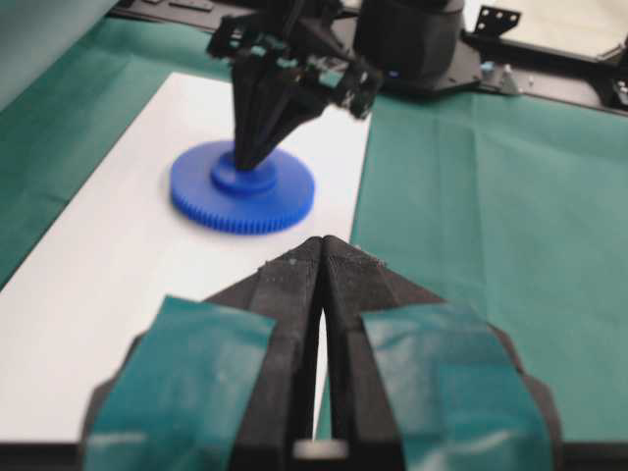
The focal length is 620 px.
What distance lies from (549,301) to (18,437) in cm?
35.5

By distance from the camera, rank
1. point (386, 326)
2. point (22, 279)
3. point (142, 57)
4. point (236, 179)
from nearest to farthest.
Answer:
1. point (386, 326)
2. point (22, 279)
3. point (236, 179)
4. point (142, 57)

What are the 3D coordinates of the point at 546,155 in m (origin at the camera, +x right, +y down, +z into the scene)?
(0.245, -0.076, 0.628)

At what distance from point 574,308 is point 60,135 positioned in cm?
43.2

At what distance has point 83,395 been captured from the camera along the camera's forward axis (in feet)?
1.094

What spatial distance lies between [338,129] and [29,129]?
0.277 metres

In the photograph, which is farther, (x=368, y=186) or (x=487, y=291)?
(x=368, y=186)

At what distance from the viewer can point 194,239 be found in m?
0.446

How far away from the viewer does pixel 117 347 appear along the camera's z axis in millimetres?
361

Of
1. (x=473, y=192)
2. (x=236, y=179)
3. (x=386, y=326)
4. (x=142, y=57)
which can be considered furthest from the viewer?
(x=142, y=57)

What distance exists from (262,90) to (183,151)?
13.6 cm

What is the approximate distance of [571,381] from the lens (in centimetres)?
39.5

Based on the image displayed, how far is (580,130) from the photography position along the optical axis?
26.71 inches

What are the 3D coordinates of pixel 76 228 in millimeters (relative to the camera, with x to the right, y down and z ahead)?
(-160, -2, 438)

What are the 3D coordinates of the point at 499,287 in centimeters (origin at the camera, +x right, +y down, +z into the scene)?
(14.4, 4.1, 45.6)

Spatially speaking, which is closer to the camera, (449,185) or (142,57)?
(449,185)

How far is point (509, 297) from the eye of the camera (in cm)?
44.9

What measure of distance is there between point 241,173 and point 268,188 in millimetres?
23

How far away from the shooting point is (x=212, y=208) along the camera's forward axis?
45.0 centimetres

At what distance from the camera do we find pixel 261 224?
450mm

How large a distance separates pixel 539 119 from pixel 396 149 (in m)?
0.200

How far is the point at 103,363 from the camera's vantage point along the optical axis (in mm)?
352
